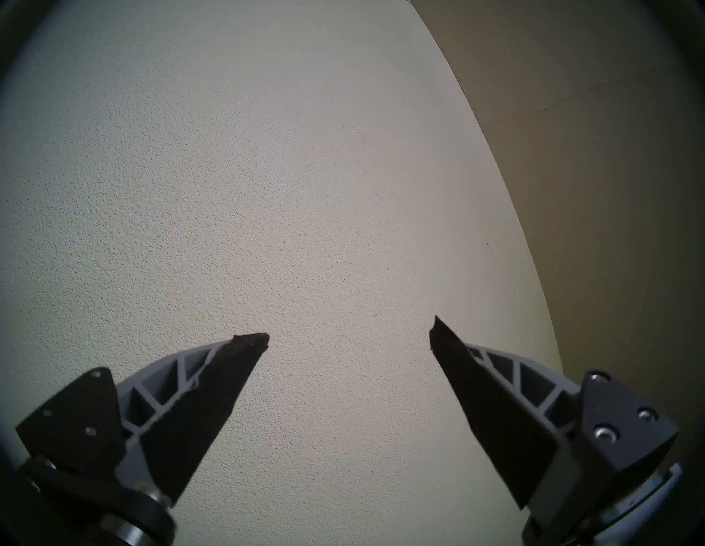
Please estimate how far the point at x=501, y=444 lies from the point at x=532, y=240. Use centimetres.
189.1
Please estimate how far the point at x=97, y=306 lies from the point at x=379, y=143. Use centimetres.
63.6
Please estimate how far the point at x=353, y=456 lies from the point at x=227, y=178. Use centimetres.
45.5
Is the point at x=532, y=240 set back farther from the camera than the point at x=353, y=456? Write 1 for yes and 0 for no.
1
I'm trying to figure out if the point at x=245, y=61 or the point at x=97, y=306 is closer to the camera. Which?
point at x=97, y=306
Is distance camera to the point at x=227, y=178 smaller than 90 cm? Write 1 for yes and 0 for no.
1
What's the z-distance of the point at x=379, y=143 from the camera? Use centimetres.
64.9
